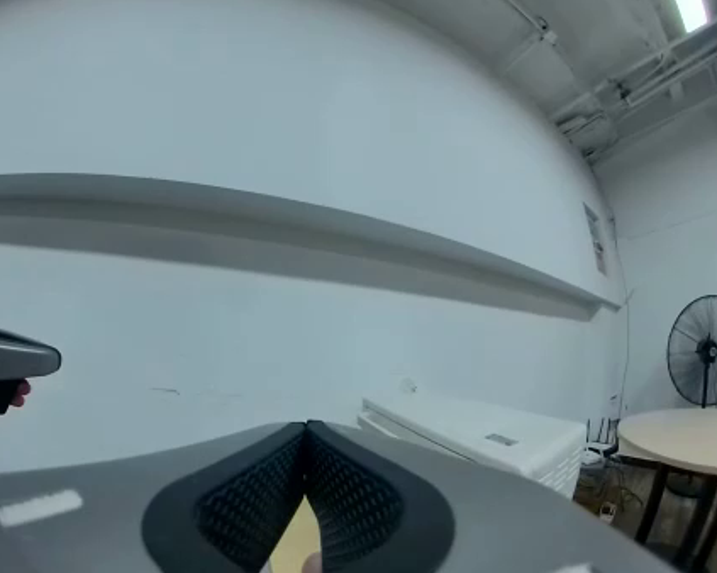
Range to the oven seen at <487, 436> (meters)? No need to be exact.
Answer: 0.38 meters
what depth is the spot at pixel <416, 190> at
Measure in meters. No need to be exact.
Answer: 0.81 meters
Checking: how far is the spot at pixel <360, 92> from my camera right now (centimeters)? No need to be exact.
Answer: 81 centimeters
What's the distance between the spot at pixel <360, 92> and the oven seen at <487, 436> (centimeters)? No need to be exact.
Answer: 105 centimeters
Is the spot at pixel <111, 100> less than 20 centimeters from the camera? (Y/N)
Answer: N
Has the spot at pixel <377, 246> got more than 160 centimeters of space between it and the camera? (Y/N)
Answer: N
